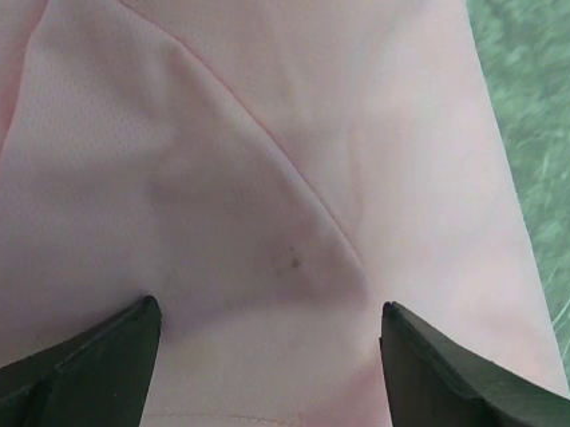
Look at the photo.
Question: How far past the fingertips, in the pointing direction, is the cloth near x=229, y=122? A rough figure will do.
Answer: Around 4 cm

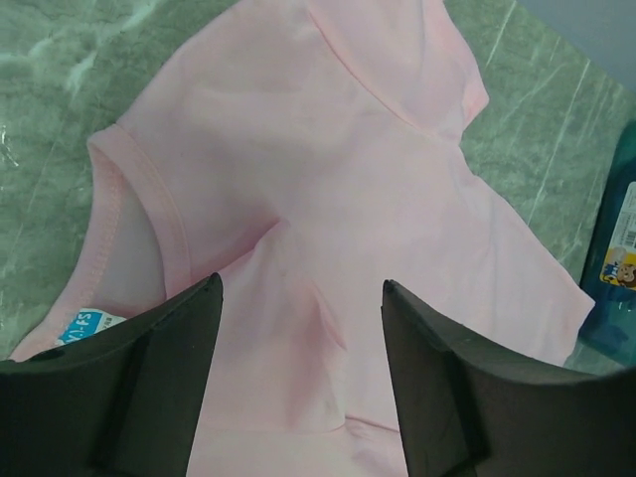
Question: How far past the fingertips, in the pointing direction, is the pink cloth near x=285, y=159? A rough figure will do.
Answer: Around 11 cm

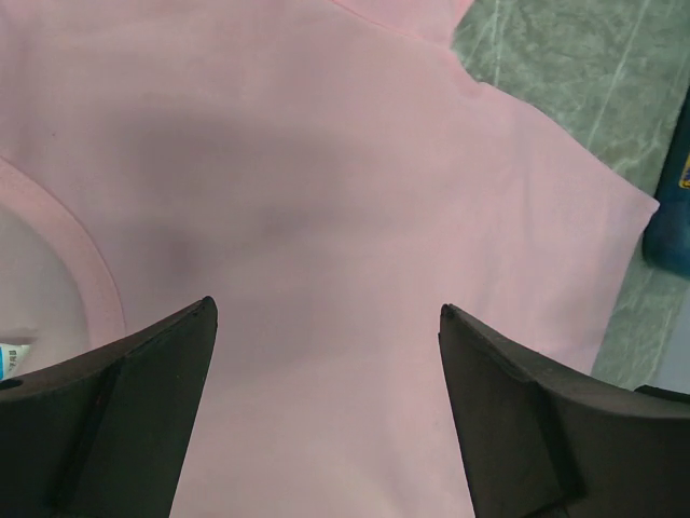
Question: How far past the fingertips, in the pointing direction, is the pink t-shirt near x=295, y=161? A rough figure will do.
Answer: Around 10 cm

